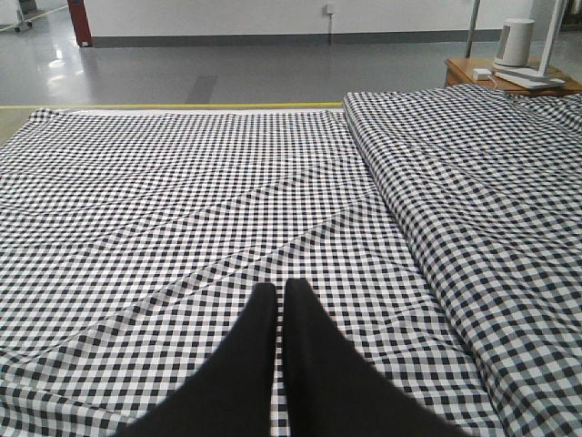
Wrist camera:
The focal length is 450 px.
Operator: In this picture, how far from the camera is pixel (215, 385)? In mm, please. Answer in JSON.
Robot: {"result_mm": 57}
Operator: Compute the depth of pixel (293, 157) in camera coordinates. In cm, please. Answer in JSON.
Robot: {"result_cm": 109.7}
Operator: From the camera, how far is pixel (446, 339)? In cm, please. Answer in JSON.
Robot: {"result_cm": 60.6}
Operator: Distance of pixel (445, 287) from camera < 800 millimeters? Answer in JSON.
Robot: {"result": true}
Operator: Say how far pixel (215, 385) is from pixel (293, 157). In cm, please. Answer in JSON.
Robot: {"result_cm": 104.9}
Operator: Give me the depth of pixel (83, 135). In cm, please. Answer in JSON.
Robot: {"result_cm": 135.9}
